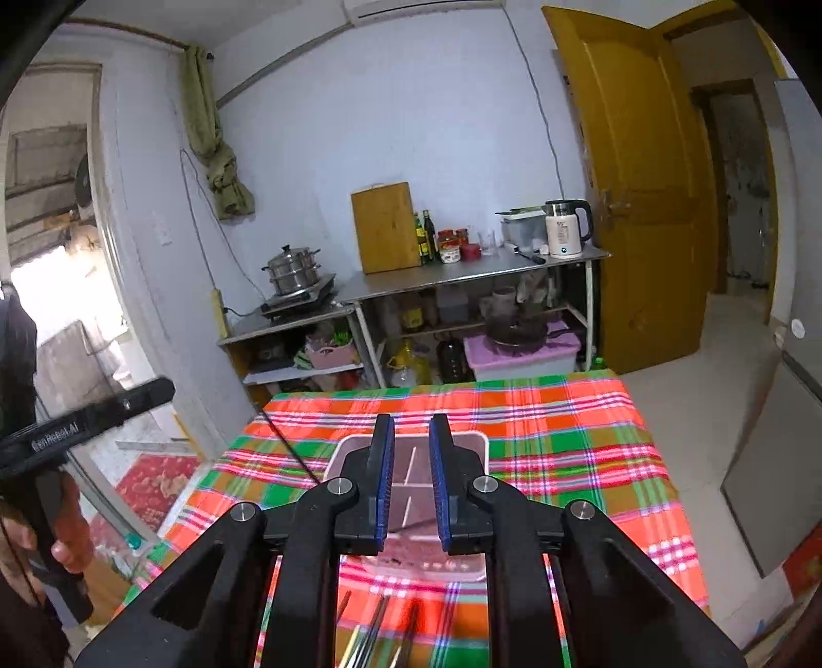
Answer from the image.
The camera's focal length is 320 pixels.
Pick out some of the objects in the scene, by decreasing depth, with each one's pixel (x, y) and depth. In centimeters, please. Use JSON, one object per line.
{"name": "clear plastic container", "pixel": [452, 301], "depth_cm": 159.1}
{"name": "wooden cutting board", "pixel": [385, 220], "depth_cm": 152.4}
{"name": "pink plastic basket", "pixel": [327, 357], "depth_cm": 139.4}
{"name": "black frying pan", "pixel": [516, 335], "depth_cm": 136.4}
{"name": "clear plastic container", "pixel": [527, 230], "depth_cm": 132.7}
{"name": "pink storage box", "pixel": [558, 356], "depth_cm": 130.3}
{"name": "white electric kettle", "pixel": [565, 240], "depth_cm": 111.1}
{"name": "clear plastic container", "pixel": [412, 549], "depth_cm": 24.2}

